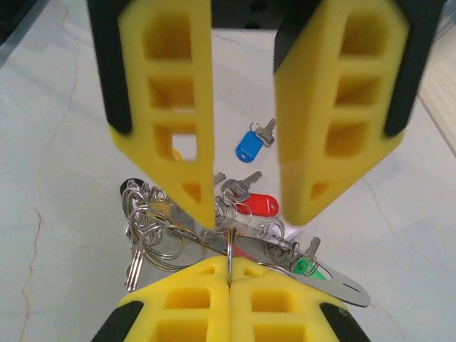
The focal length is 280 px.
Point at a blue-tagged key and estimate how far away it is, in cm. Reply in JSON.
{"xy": [251, 145], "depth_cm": 30.1}
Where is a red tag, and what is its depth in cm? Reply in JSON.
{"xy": [263, 204], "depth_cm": 26.2}
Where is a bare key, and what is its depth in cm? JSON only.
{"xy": [236, 189], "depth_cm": 26.0}
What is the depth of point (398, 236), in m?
0.331
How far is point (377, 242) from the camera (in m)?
0.308
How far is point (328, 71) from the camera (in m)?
0.066
